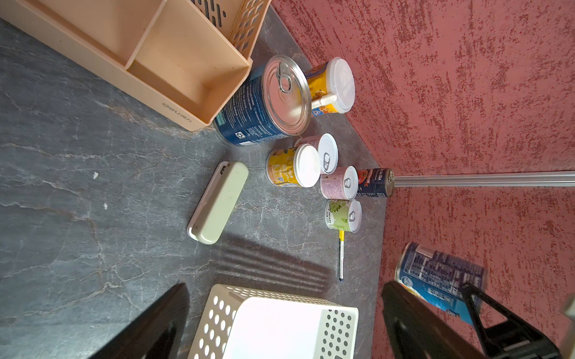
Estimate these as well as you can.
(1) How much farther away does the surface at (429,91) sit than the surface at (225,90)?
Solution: ~25.3 cm
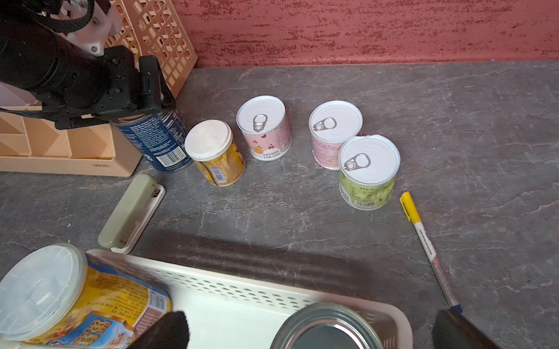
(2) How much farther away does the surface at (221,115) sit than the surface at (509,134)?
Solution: ~15.5 cm
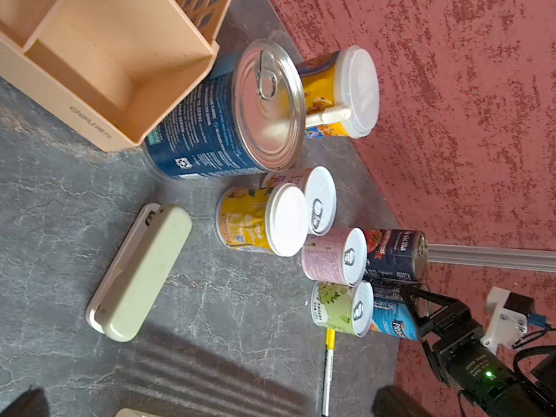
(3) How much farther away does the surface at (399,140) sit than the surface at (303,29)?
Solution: ~15.7 cm
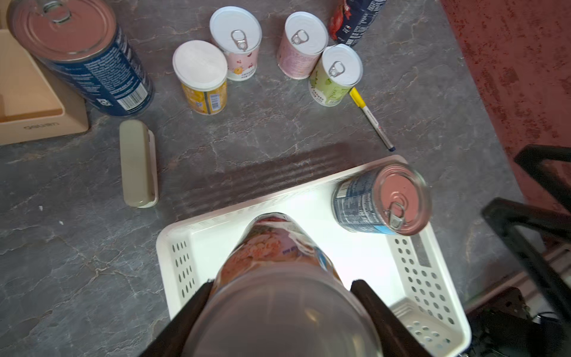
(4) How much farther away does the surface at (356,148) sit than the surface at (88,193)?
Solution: ~11.8 cm
